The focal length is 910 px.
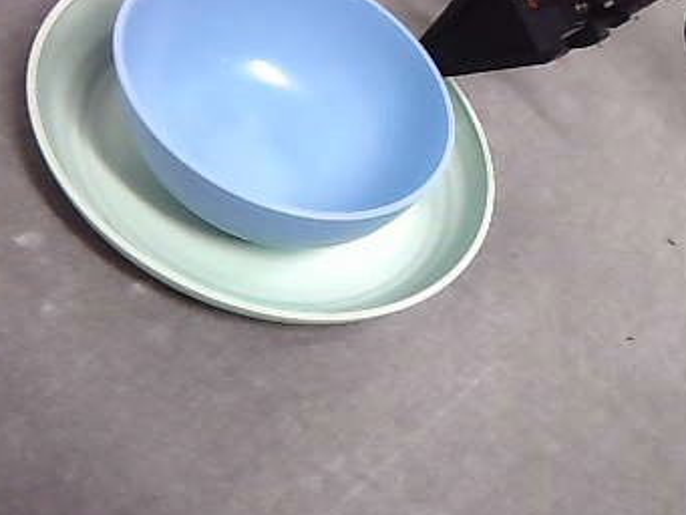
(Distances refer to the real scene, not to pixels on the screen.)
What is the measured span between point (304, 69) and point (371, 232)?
113mm

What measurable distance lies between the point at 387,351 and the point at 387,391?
0.066ft

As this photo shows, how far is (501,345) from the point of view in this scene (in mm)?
415

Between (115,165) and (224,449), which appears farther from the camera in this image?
(115,165)

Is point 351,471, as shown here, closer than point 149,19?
Yes

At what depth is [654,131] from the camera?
1.790 feet

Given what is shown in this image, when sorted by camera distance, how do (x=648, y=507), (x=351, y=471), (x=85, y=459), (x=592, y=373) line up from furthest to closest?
1. (x=592, y=373)
2. (x=648, y=507)
3. (x=351, y=471)
4. (x=85, y=459)

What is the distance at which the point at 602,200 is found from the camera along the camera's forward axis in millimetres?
495

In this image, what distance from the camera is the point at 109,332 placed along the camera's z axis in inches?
14.10

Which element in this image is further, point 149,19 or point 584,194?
point 584,194

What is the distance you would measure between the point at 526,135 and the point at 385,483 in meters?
0.232

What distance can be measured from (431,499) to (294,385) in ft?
0.236

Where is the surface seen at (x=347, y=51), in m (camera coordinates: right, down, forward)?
(0.003, -0.097, 0.450)

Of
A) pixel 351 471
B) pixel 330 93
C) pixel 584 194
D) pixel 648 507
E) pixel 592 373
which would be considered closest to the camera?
pixel 351 471

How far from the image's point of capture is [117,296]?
0.369 metres

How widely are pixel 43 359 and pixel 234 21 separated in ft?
0.597

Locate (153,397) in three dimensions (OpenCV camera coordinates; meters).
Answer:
(-0.069, 0.052, 0.348)

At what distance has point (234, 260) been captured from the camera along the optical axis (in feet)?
1.275

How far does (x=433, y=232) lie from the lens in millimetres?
429

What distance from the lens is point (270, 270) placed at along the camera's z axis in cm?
39.2

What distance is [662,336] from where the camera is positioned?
17.75 inches

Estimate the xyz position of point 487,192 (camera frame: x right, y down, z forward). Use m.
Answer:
(0.068, -0.031, 0.433)

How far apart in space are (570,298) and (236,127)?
0.178 m
